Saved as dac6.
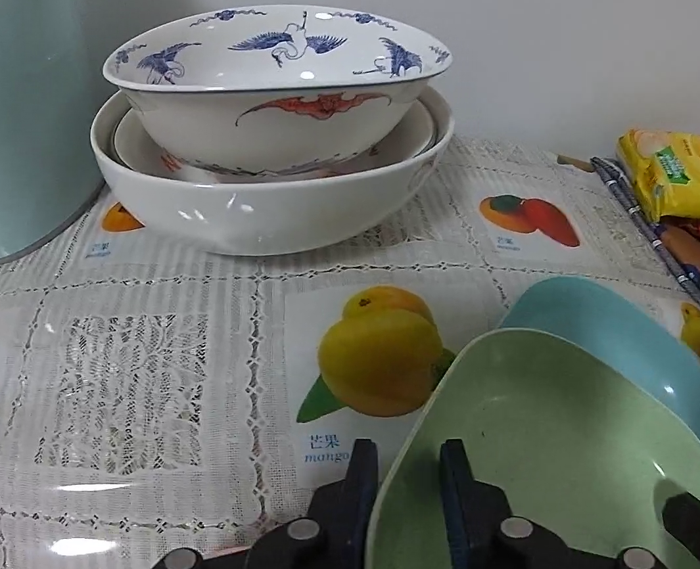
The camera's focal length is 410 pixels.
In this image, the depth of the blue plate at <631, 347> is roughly 18 cm.
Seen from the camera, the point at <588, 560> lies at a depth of 5 cm.
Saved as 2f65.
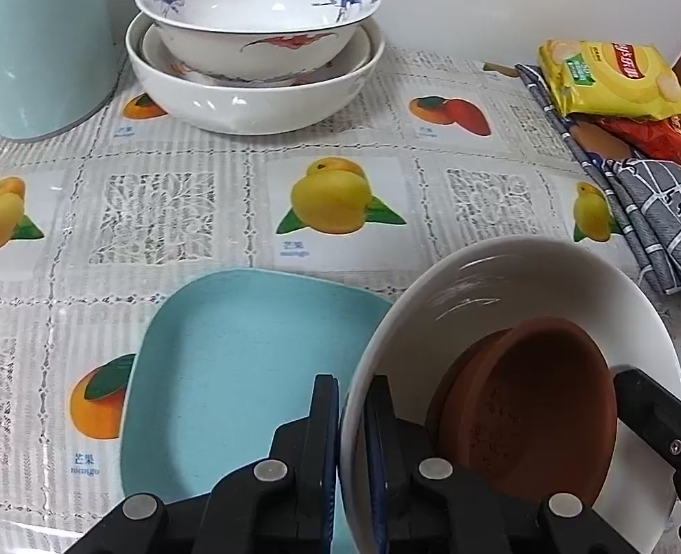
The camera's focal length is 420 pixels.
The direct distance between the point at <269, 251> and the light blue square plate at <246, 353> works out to 7 cm.
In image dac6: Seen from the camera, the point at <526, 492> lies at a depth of 12 cm.
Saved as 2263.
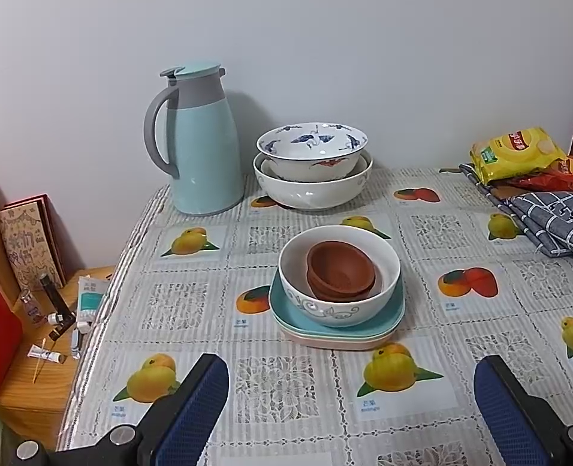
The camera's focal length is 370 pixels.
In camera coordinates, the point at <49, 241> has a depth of 72 cm.
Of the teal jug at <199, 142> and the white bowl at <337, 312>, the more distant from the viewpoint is the teal jug.
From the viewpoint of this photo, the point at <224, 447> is 28 cm away.
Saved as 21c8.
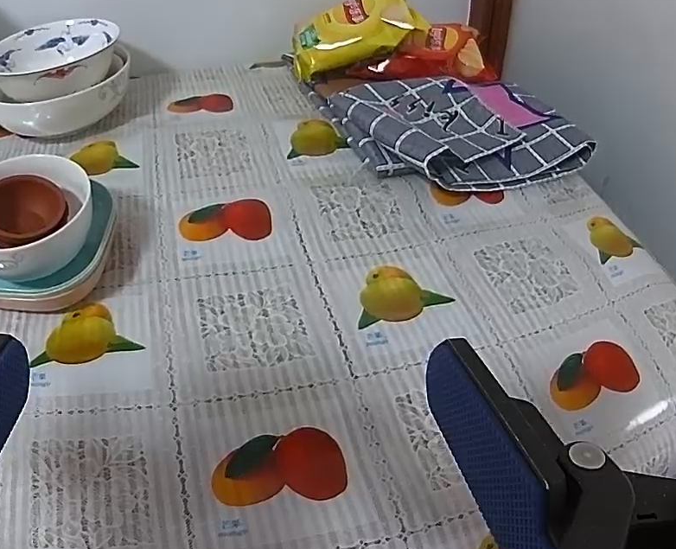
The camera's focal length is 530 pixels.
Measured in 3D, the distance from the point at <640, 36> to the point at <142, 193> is 63 cm.
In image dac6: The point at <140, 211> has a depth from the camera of 16 cm.
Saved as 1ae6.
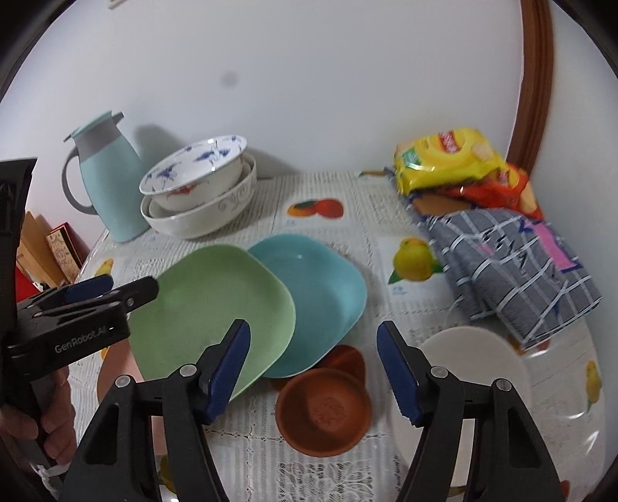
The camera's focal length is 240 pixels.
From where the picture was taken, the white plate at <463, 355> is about 15 cm away.
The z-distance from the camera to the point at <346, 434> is 14 cm.
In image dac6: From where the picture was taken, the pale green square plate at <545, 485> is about 12 cm away.
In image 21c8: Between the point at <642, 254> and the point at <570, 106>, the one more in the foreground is the point at <642, 254>.
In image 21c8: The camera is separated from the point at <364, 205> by 51 cm.
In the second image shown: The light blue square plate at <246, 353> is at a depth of 20 cm.
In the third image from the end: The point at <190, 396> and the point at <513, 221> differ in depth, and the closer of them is the point at <190, 396>.
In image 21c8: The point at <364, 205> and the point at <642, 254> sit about 29 cm from each other.
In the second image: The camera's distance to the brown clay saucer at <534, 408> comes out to 13 cm.
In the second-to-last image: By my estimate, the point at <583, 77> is 68 cm from the camera.
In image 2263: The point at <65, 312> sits 65 cm from the camera.
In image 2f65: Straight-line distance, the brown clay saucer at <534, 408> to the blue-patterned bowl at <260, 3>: 37 cm.
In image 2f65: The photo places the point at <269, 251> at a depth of 25 cm.
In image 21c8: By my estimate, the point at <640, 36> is 56 cm from the camera.
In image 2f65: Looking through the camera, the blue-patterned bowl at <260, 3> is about 32 cm away.
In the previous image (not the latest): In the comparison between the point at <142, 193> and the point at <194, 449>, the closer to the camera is the point at <194, 449>.
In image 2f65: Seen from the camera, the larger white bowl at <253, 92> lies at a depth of 23 cm.
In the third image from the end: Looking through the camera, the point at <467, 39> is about 59 cm away.
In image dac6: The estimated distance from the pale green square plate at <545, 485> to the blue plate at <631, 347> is 11 cm.
